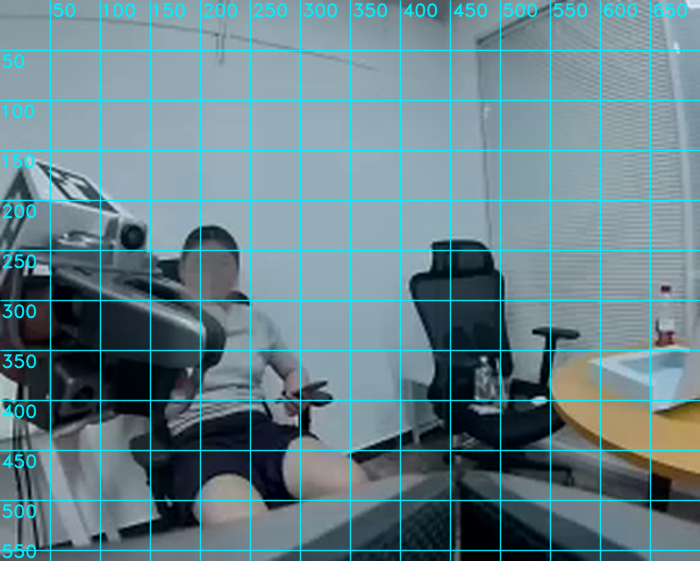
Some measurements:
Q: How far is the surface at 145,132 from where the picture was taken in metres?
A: 1.57
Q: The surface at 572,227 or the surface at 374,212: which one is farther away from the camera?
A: surface at 374,212
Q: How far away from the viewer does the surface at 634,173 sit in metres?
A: 1.30
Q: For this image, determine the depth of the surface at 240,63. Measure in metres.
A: 1.72
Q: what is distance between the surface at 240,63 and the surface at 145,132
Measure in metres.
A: 0.53
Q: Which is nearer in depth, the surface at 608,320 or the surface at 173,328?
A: surface at 173,328
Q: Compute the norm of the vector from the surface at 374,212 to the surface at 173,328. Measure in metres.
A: 1.84
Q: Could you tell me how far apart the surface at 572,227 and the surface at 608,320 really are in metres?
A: 0.47
